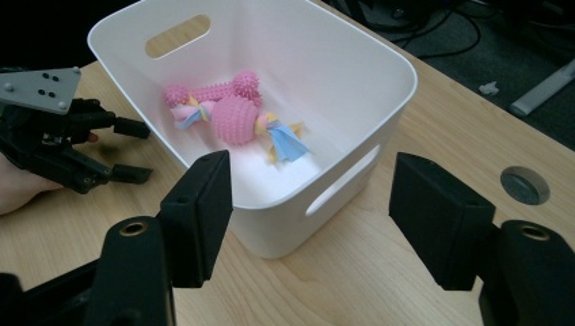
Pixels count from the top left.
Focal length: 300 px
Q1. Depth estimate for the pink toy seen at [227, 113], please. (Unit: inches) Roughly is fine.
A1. 13 inches

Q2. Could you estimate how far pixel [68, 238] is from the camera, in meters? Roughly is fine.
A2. 0.32 meters

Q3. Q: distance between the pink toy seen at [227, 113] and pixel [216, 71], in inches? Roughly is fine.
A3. 4 inches

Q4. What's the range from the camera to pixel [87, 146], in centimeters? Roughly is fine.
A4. 38 centimeters

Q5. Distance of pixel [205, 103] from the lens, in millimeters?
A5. 342 millimeters

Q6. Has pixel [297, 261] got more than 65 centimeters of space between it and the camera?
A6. no

